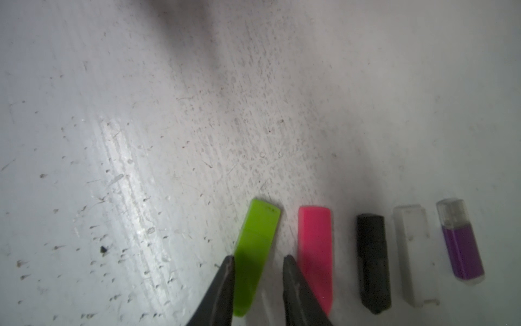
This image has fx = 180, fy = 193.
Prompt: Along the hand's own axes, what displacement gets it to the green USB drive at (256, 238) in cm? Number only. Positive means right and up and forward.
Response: (-0.2, +0.6, +1.1)

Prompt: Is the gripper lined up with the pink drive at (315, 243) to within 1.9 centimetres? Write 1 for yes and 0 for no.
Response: 0

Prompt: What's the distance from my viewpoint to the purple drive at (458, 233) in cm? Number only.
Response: 12.1

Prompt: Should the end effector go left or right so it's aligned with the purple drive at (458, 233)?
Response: right

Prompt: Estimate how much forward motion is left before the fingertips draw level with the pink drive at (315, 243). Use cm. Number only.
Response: 1.4

